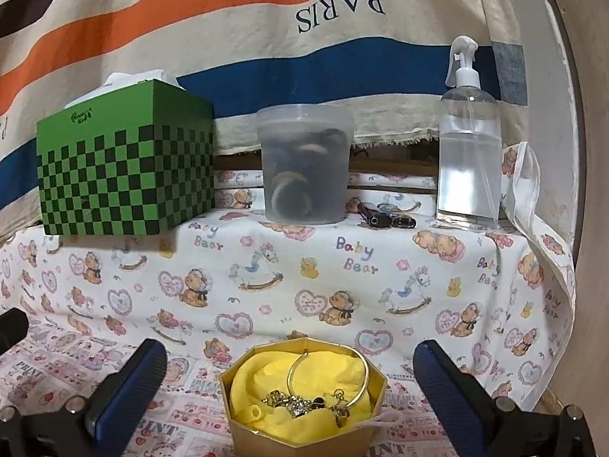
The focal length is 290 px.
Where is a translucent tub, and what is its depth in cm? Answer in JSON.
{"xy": [305, 164], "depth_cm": 23.7}
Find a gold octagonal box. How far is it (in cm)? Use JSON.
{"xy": [303, 452], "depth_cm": 14.3}
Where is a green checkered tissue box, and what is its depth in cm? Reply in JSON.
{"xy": [127, 167], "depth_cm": 20.7}
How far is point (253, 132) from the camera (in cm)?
30.9
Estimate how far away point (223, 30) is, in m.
0.26
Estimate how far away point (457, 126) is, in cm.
23.7
